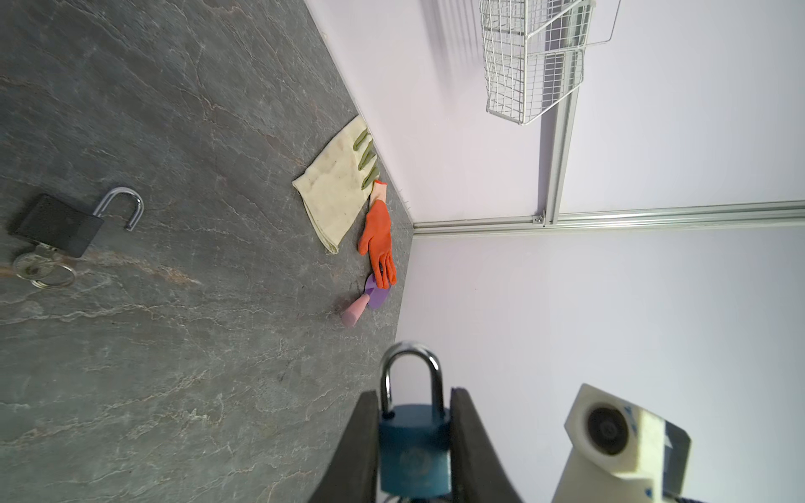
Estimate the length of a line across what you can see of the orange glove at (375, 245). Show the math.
True span ≈ 15.8 cm
Edge pixels: (371, 207), (380, 287)
Apparent span = sqrt((380 - 371)^2 + (287 - 207)^2) = 81 px
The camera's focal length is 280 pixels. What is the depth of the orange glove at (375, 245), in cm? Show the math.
Distance = focal length * true span / apparent span = 280 * 15.8 / 81 = 54.6 cm
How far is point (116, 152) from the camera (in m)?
0.22
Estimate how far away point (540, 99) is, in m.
0.53
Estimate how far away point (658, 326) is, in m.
0.62
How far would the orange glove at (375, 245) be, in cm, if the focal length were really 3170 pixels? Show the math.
Distance = focal length * true span / apparent span = 3170 * 15.8 / 81 = 618.3 cm
